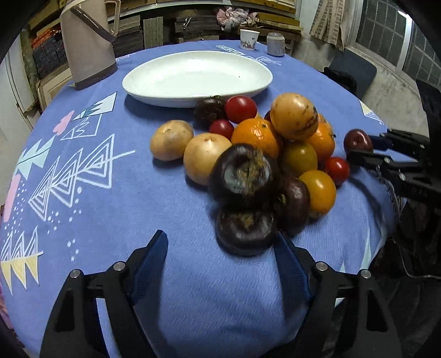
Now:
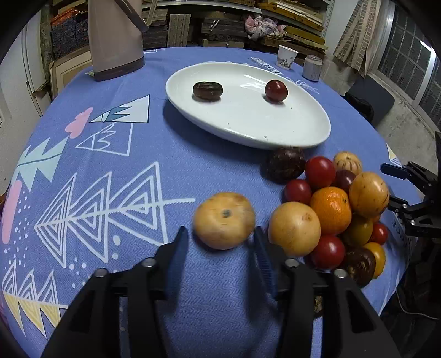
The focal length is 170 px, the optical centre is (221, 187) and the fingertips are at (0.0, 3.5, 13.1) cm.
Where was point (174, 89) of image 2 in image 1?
[130, 81]
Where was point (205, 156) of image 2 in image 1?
[150, 123]
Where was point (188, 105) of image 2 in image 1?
[140, 89]
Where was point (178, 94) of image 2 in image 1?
[133, 84]
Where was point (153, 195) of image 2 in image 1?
[107, 155]
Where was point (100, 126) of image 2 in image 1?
[78, 121]
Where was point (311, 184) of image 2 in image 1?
[232, 121]
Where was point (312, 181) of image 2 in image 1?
[232, 118]
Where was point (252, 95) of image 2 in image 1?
[199, 72]
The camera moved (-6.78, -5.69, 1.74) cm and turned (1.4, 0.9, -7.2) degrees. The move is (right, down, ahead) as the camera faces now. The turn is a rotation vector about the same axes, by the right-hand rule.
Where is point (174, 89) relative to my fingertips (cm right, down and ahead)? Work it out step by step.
Match in image 1: (130, 81)
Lens distortion: too large to triangulate
Estimated depth ≈ 20.3 cm
Right of the camera ≈ -6.6 cm
Down from the camera ≈ -13.7 cm
From the fingertips = (right, down, depth) - fingertips = (-6.6, -13.7, 20.3) - (0.0, 3.5, 13.1) = (-6.6, -17.2, 7.2) cm
Between the fingers? no
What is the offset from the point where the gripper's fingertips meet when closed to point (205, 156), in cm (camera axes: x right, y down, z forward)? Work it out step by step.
Match in image 1: (150, 123)
Lens distortion: too large to triangulate
Estimated depth ≈ 17.7 cm
Right of the camera = (x - centre x) * depth / focal length = (205 - 221) * 17.7 / 170 = -1.7 cm
Down from the camera = (y - centre y) * depth / focal length = (156 - 187) * 17.7 / 170 = -3.2 cm
From the fingertips = (right, down, depth) - fingertips = (-1.7, -3.2, 17.7) - (0.0, 3.5, 13.1) = (-1.7, -6.7, 4.6) cm
Between the fingers? no
